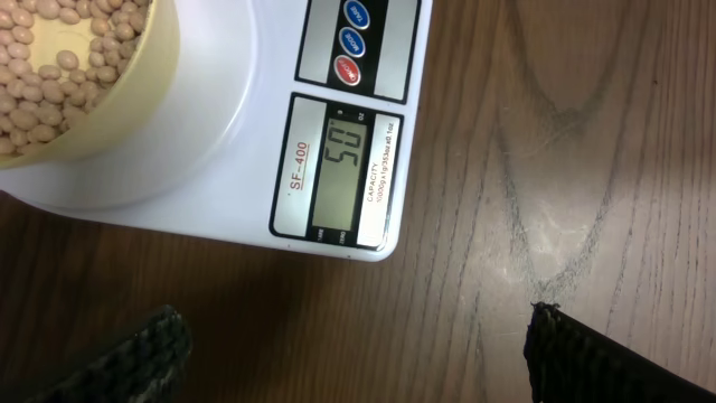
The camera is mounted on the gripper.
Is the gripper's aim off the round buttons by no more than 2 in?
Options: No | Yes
No
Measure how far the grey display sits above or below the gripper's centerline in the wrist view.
0.4 in up
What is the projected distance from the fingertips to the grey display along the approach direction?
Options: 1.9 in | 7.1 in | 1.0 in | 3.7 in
3.7 in
